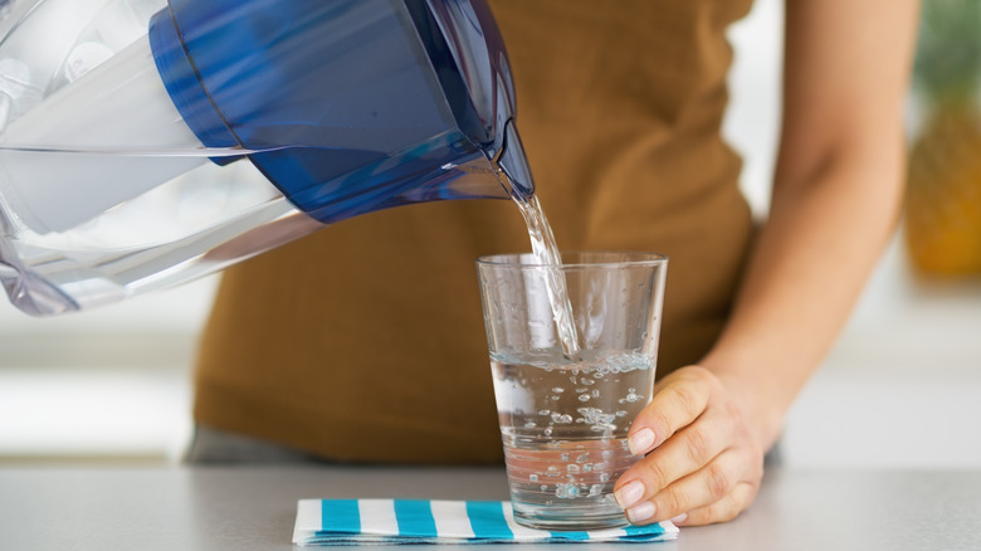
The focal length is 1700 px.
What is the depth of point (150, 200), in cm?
74.1
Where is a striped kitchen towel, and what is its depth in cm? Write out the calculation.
Location: (440, 522)
Endpoints: (297, 518), (674, 534)
Span in the image = √((674 − 297)² + (534 − 518)²) = 377 px
True span ≈ 17.1 cm
Depth = focal length × true span / span in the image = 1700 × 17.1 / 377 = 77.1 cm
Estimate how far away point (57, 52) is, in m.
0.733
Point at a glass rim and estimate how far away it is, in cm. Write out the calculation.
Location: (565, 266)
Endpoints: (477, 261), (668, 258)
Span in the image = √((668 − 477)² + (261 − 258)²) = 191 px
True span ≈ 8.7 cm
Depth = focal length × true span / span in the image = 1700 × 8.7 / 191 = 77.4 cm
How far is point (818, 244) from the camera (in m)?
0.974
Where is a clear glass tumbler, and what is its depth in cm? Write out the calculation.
Location: (575, 388)
Endpoints: (562, 528), (577, 254)
Span in the image = √((577 − 562)² + (528 − 254)²) = 274 px
True span ≈ 12.1 cm
Depth = focal length × true span / span in the image = 1700 × 12.1 / 274 = 75.1 cm
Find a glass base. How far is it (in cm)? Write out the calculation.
Location: (570, 520)
Endpoints: (515, 518), (629, 522)
Span in the image = √((629 − 515)² + (522 − 518)²) = 114 px
True span ≈ 5.1 cm
Depth = focal length × true span / span in the image = 1700 × 5.1 / 114 = 76.1 cm
